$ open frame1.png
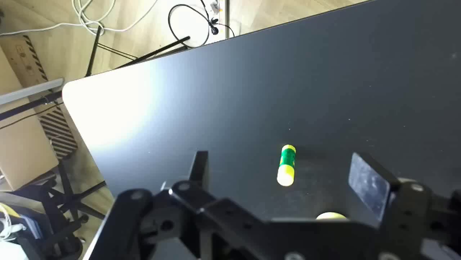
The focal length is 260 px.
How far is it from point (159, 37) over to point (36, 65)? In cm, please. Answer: About 113.6 centimeters.
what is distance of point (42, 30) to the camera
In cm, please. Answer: About 194.2 centimeters.
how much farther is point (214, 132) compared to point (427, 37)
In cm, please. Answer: About 18.3 centimeters.
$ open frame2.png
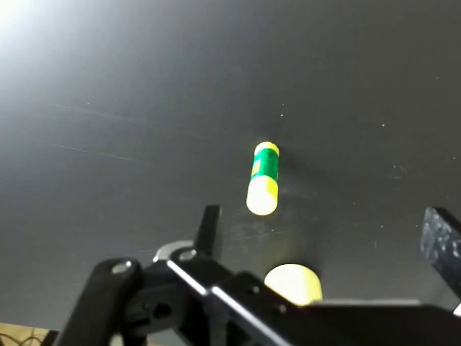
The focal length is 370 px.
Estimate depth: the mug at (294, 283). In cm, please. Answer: About 53.0 centimeters.
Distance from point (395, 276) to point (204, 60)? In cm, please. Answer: About 41.4 centimeters.
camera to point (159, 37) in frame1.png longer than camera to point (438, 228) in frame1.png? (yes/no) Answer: Yes.
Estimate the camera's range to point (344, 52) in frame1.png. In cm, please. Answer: About 48.7 centimeters.
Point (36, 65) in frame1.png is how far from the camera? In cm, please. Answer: About 207.1 centimeters.
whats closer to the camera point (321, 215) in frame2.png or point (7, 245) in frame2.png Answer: Point (321, 215) in frame2.png.
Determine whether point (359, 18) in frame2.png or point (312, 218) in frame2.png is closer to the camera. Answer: Point (359, 18) in frame2.png.
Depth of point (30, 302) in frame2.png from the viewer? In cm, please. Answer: About 68.0 centimeters.
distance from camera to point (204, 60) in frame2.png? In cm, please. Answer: About 42.4 centimeters.
